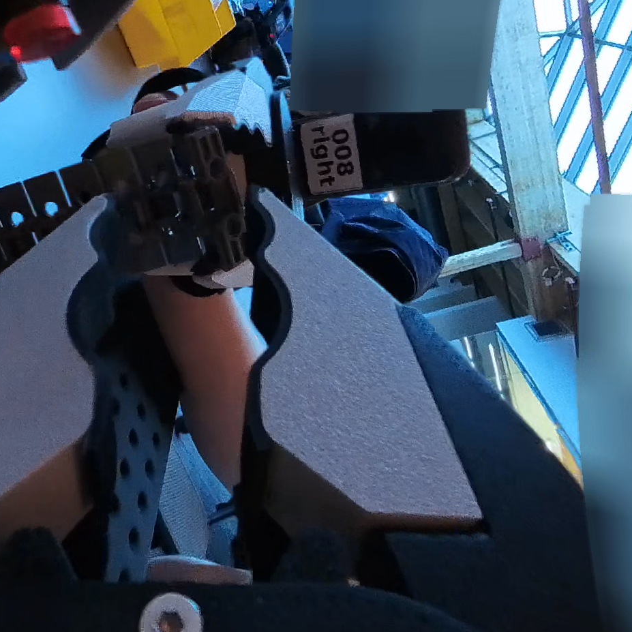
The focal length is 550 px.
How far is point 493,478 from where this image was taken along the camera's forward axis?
0.077 m

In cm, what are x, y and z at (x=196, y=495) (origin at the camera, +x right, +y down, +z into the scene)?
(-9.9, 13.7, 43.7)

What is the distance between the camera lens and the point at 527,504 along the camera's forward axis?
2.94 inches

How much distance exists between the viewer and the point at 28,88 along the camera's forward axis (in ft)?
1.016

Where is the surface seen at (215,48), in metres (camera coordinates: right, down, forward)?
(-0.214, -0.566, 1.081)

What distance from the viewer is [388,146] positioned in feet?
0.919

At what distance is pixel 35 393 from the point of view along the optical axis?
0.239 feet

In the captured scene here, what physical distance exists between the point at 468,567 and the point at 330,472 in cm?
1.6

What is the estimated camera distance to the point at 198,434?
1.301 feet

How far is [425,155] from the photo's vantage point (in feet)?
0.910

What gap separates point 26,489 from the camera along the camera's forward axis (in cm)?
6.3

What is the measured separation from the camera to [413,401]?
84 mm

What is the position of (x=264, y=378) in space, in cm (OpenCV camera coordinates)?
(-0.9, 0.9, 8.3)
